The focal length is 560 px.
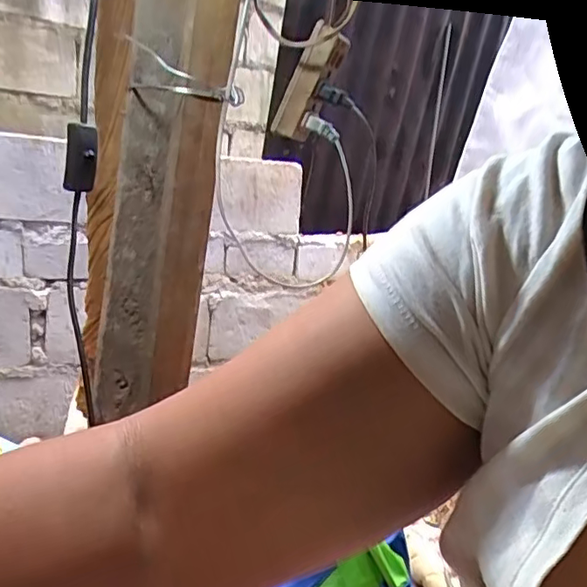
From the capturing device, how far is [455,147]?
6.097 feet

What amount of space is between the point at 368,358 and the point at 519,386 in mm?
58

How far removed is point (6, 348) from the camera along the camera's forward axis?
1310mm

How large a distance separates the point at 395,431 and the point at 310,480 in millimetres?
41

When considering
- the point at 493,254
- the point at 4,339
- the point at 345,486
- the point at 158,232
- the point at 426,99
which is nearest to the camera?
the point at 493,254

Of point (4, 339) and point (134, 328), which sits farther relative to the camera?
point (4, 339)

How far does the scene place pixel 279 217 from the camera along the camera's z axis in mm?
1533

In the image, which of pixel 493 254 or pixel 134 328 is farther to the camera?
pixel 134 328

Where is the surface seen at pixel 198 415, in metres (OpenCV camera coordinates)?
(-0.042, 0.055, 0.253)

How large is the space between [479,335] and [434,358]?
19mm

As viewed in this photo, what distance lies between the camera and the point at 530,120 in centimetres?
117.0

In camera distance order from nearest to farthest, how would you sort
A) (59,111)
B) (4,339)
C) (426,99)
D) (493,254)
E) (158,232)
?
1. (493,254)
2. (158,232)
3. (4,339)
4. (426,99)
5. (59,111)

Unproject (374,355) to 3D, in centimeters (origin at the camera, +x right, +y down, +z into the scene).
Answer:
(3.3, 2.6, 23.1)

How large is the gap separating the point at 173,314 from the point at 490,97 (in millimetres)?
885

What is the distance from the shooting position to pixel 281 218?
1537mm

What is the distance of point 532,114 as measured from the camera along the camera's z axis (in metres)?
1.169

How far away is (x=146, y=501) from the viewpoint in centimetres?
24.6

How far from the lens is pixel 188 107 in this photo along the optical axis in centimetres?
49.7

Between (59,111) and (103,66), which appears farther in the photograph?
(59,111)

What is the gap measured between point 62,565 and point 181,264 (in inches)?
12.73

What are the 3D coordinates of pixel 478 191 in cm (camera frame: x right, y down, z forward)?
(7.6, -4.2, 23.1)

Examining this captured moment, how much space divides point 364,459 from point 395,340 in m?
0.053

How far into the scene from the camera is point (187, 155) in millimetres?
497
